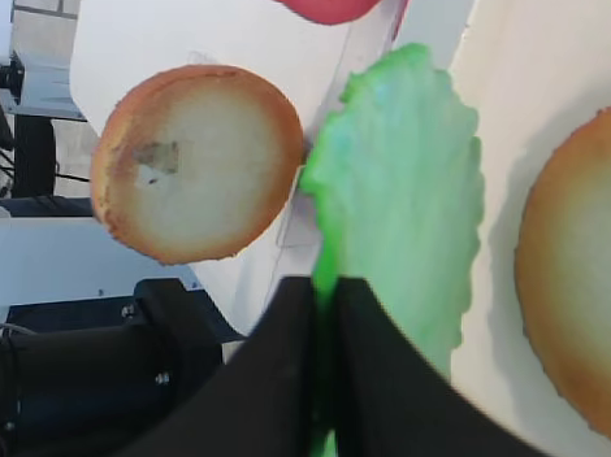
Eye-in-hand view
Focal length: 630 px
The real-world distance between the green ruffled lettuce located at (406, 172) and the spot at (11, 82) is approximately one thousand thirty-four millimetres.
The distance between the lens and the spot at (420, 90) is one hundred forty-six millimetres.
Out of the spot at (169, 436) and the green ruffled lettuce located at (406, 172), closest to the camera is the spot at (169, 436).
